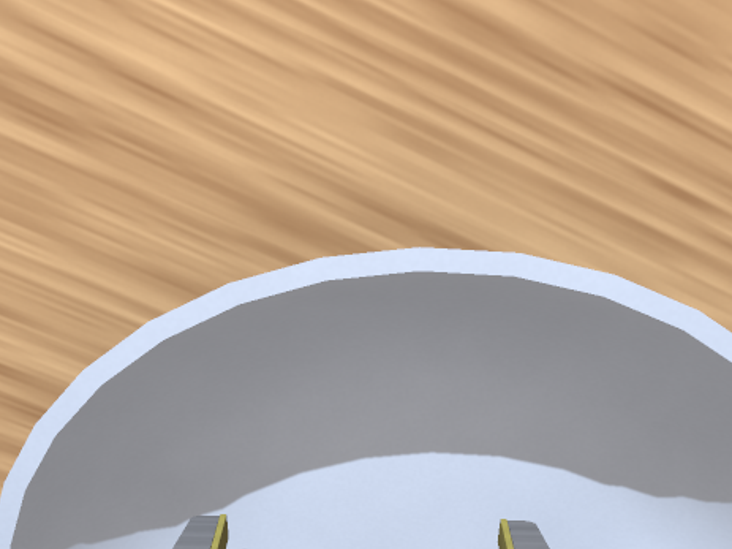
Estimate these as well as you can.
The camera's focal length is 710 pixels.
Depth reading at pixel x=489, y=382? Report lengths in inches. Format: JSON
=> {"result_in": 4.4}
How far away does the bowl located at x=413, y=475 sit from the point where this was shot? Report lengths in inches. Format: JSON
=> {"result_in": 4.7}
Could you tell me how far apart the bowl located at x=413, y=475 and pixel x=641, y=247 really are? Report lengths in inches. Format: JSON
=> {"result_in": 2.1}
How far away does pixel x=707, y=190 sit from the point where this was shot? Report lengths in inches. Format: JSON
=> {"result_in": 4.1}
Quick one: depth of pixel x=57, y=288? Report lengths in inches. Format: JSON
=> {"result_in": 4.4}
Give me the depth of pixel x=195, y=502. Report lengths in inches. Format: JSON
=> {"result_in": 4.8}
